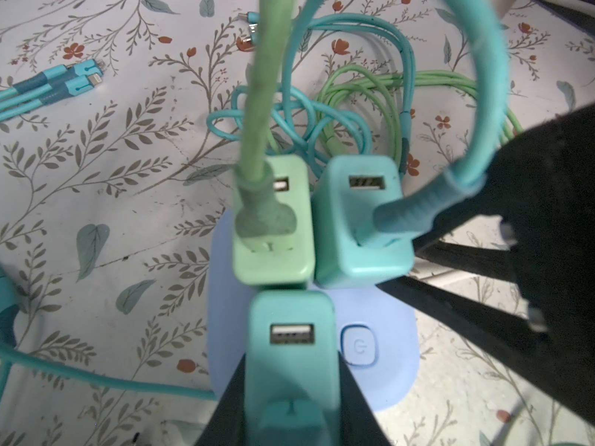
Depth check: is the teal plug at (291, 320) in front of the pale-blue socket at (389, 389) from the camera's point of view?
Yes
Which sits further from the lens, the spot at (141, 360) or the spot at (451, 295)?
The spot at (141, 360)
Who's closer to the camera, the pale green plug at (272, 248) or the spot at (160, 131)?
The pale green plug at (272, 248)
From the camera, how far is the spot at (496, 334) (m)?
0.078 metres
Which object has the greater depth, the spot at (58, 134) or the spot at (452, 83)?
The spot at (452, 83)
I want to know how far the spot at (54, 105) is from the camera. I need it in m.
0.168 metres
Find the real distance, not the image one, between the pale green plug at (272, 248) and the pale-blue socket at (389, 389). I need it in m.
0.083 metres
